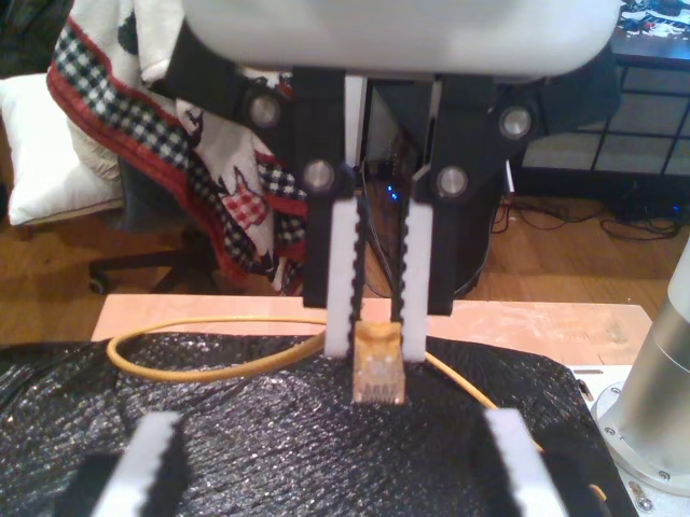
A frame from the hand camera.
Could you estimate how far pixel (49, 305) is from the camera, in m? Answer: 1.774 m
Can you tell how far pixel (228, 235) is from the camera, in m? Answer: 1.261 m
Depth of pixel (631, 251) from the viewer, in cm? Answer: 211.6 cm
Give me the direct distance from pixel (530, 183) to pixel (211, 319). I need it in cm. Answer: 182.5 cm
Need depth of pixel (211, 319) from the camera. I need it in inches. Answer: 26.2 in
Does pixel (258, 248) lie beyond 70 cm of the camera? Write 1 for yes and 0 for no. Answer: 1
